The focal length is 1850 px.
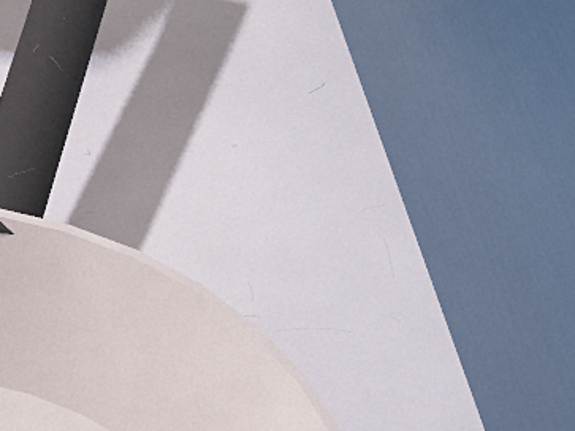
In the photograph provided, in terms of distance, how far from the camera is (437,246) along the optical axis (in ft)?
1.821

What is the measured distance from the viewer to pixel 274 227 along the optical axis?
576mm

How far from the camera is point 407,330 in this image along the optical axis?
54.8 centimetres

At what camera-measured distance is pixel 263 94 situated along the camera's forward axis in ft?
2.045

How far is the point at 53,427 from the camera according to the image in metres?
0.504

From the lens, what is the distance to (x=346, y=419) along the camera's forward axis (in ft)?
1.708

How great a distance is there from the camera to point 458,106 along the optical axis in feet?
1.725
